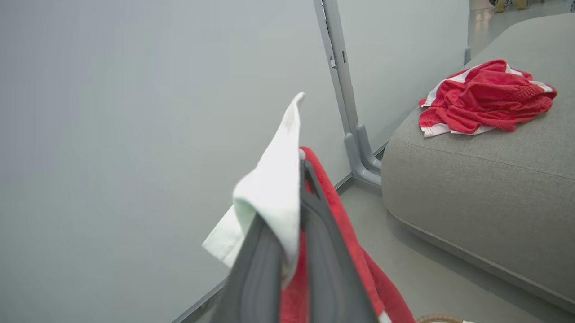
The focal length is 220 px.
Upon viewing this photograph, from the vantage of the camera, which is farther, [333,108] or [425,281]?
[333,108]

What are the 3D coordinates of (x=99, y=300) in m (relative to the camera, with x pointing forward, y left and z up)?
(0.449, 0.409, -0.317)

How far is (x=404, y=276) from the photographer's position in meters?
0.549

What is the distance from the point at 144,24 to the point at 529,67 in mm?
843

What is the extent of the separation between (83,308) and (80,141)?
1.193 ft

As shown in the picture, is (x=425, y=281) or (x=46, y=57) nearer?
(x=46, y=57)

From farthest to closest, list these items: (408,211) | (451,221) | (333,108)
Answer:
(333,108) > (408,211) > (451,221)

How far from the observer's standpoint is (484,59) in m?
0.652

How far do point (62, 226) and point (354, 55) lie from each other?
0.846 m

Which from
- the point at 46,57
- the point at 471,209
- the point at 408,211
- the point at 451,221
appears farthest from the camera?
the point at 408,211

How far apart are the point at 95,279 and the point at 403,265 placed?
723 millimetres

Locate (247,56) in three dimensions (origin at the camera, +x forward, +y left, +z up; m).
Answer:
(0.512, 0.093, 0.230)

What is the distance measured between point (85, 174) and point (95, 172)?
16 millimetres

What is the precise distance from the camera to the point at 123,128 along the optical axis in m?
0.407

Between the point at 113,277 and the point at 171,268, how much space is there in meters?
0.118

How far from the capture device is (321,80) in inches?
25.92

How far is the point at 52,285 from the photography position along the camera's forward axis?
0.394 meters

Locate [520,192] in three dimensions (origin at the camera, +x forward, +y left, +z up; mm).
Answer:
(324, -363, -59)

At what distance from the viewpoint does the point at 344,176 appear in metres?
0.829

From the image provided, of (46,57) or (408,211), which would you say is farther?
(408,211)

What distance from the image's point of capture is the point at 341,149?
780 millimetres

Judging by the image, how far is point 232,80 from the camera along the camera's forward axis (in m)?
0.505

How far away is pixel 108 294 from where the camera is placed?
45.7 cm
